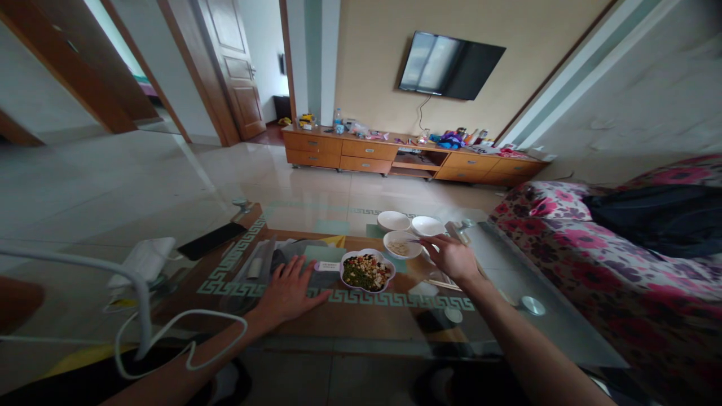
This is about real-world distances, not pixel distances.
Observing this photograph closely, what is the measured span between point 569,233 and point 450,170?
117.9cm

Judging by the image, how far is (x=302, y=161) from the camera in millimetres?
1776

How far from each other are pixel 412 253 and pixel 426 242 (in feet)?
0.472

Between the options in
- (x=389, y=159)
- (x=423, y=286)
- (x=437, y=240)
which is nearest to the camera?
(x=437, y=240)

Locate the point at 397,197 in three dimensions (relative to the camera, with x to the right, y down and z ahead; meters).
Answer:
(0.429, -0.088, 1.921)

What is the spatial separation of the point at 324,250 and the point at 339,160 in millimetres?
1440

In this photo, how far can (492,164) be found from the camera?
184.1 centimetres

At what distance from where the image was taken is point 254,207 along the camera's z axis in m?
0.800

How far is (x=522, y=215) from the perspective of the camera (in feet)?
3.551

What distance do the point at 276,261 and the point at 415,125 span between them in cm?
214.0

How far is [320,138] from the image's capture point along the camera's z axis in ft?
5.217

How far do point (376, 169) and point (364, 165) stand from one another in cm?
15.0

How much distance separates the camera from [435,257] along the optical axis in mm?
386

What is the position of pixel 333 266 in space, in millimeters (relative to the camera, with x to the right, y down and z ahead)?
(-61, 211, 444)

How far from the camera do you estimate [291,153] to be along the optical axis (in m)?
1.701

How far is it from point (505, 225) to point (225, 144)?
10.200ft

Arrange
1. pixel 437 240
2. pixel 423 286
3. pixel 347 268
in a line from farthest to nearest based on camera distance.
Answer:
pixel 423 286
pixel 347 268
pixel 437 240

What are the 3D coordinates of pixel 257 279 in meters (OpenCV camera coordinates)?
(-0.410, 0.415, 0.719)

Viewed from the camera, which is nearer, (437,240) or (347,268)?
(437,240)

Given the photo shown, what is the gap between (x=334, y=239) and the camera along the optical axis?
2.985 ft

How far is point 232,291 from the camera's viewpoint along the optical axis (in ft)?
1.339

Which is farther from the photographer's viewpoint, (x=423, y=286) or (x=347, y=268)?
(x=423, y=286)
